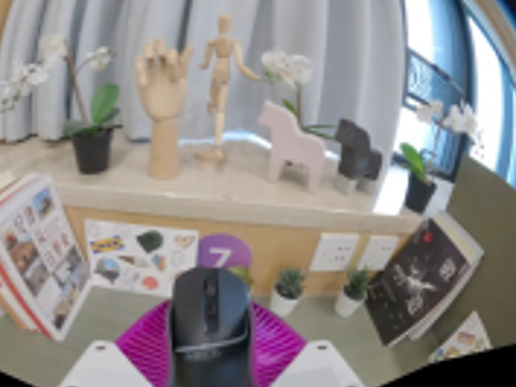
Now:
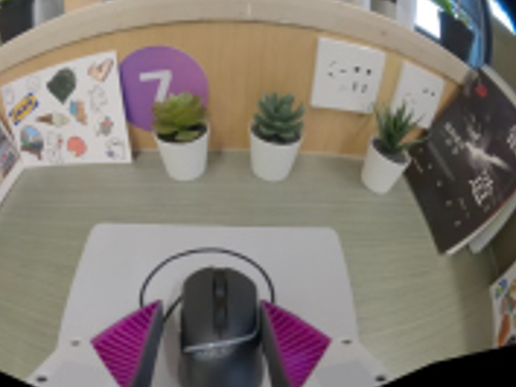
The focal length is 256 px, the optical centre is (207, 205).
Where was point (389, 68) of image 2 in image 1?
[360, 243]
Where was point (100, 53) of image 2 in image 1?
[186, 230]
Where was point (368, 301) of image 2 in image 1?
hidden
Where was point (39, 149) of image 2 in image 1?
[113, 277]
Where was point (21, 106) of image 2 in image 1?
[106, 242]
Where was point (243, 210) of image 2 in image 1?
hidden
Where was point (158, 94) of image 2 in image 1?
[219, 262]
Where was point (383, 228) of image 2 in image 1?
[346, 337]
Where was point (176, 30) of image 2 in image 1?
[241, 227]
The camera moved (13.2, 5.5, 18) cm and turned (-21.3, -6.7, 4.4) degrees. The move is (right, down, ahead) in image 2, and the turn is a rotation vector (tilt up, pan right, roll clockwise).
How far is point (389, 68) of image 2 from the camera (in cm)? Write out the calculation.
Same point in image 1: (360, 243)
Lens distortion: too large to triangulate
Depth by eye: about 20.3 cm
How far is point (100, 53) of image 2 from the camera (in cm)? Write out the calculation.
Same point in image 1: (186, 230)
Lens distortion: too large to triangulate
Depth by eye: about 22.9 cm
